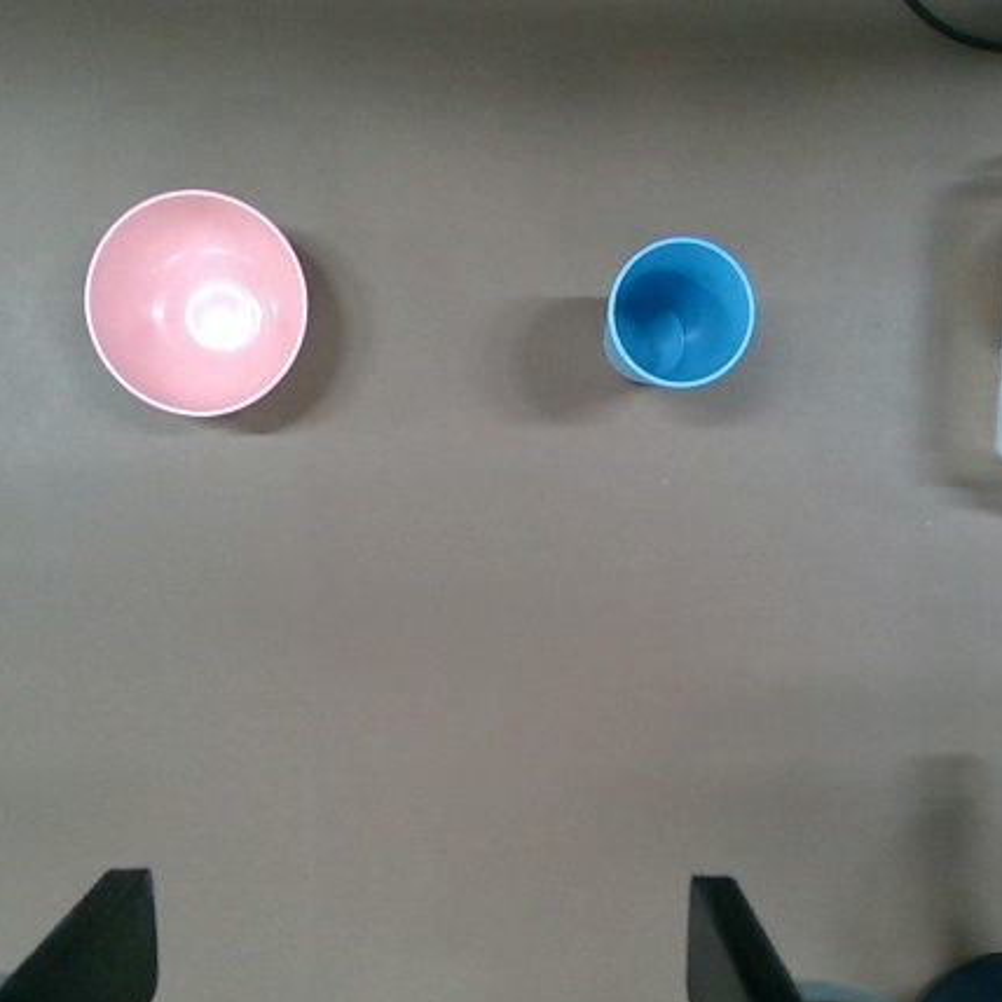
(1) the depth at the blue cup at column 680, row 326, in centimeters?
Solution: 60.7 cm
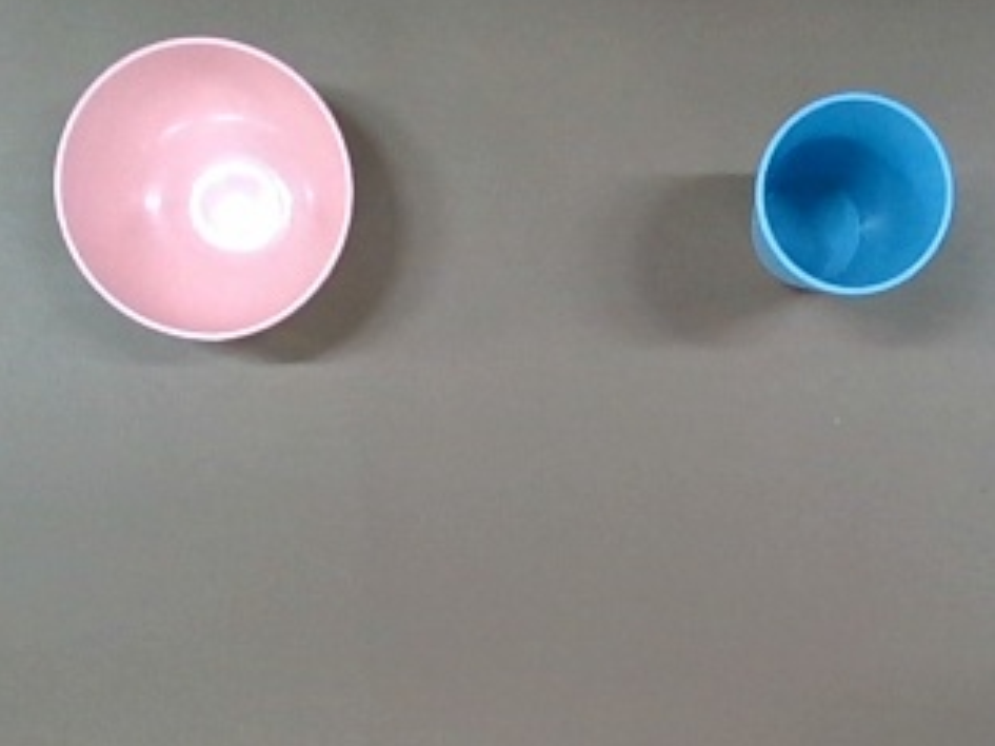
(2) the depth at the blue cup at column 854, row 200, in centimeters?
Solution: 60.3 cm
